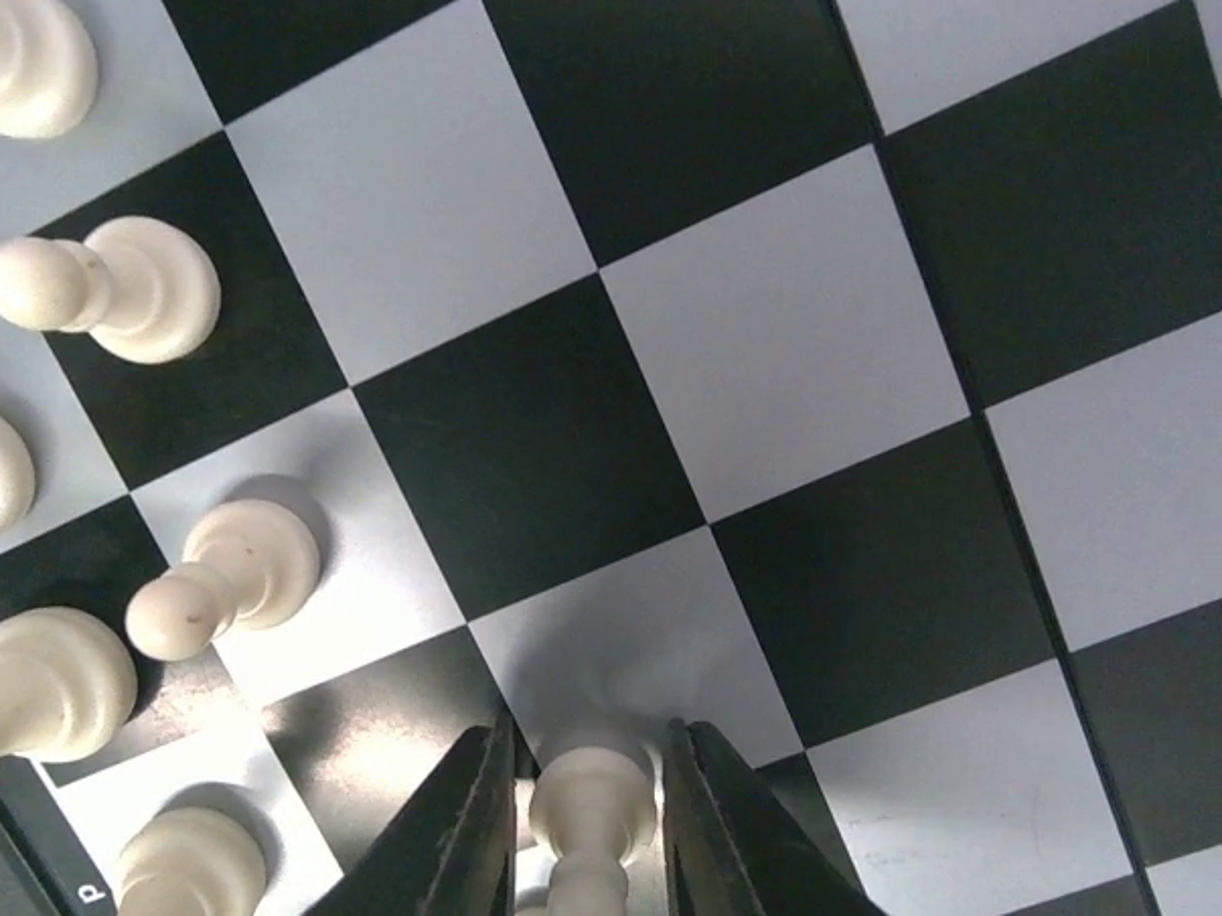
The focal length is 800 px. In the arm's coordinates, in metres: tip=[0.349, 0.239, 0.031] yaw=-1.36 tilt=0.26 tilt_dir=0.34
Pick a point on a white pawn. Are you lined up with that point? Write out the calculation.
White pawn: at (590, 815)
Spot straight below the gripper: (588, 764)
Gap right in the image ~ 0.001 m
Gap up in the image ~ -0.002 m
Image right, in the arm's axes = (cos(yaw), sin(yaw)) = (cos(-1.36), sin(-1.36)) = (0.209, -0.978)
Image up, in the arm's axes = (-sin(yaw), cos(yaw)) = (0.978, 0.209)
Move = gap right * image right + gap up * image up = 0.001 * (0.209, -0.978) + (-0.002) * (0.978, 0.209) = (-0.002, -0.001) m
Target = tip + move = (0.349, 0.239) + (-0.002, -0.001) = (0.347, 0.238) m
Length of the move = sqrt((-0.002)**2 + (-0.001)**2) = 0.002 m
Lined up (within 0.02 m)? 0.002 < 0.02, so yes
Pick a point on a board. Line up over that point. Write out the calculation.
Board: at (531, 444)
Spot straight below the gripper: (588, 764)
Gap right in the image ~ -0.006 m
Gap up in the image ~ 0.038 m
Image right, in the arm's axes = (cos(yaw), sin(yaw)) = (cos(-1.36), sin(-1.36)) = (0.209, -0.978)
Image up, in the arm's axes = (-sin(yaw), cos(yaw)) = (0.978, 0.209)
Move = gap right * image right + gap up * image up = -0.006 * (0.209, -0.978) + 0.038 * (0.978, 0.209) = (0.036, 0.014) m
Target = tip + move = (0.349, 0.239) + (0.036, 0.014) = (0.385, 0.253) m
Length of the move = sqrt(0.036**2 + 0.014**2) = 0.039 m
Already lined up (within 0.02 m)? 0.039 >= 0.02, so no
